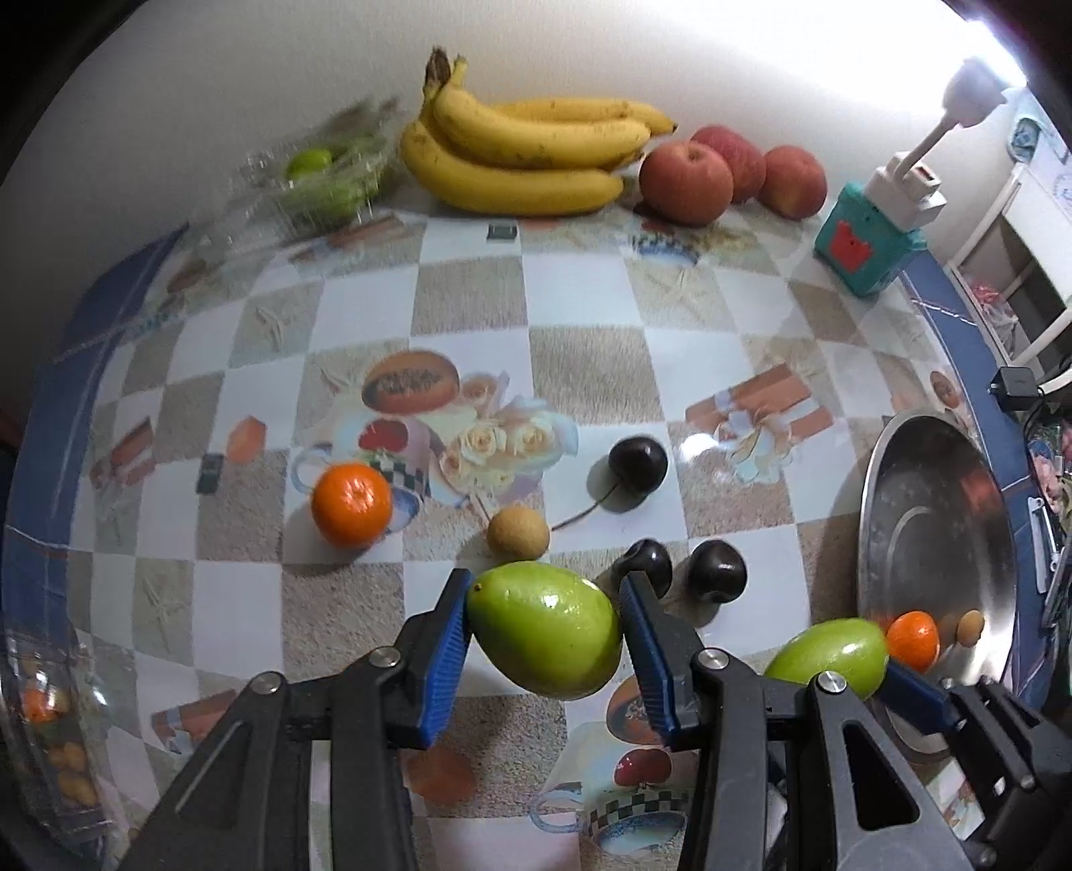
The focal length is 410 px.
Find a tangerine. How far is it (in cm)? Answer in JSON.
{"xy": [350, 504], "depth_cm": 15.4}
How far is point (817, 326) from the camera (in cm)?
24.1
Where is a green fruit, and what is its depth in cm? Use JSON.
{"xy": [545, 630], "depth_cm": 9.5}
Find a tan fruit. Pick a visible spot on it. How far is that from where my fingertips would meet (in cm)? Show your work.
Where the fingertips would meet: pixel (542, 578), depth: about 13.1 cm
Tan fruit: pixel (518, 531), depth: about 16.3 cm
Forward = object depth - fingertip depth = 16.3 - 13.1 = 3.2 cm
Right of the fingertips: about -1.0 cm
Down from the fingertips: about -1.1 cm
Distance = sqrt(forward^2 + right^2 + down^2) = sqrt(3.2^2 + (-1.0)^2 + (-1.1)^2) = 3.5 cm
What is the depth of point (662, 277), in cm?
24.3
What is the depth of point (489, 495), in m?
0.190
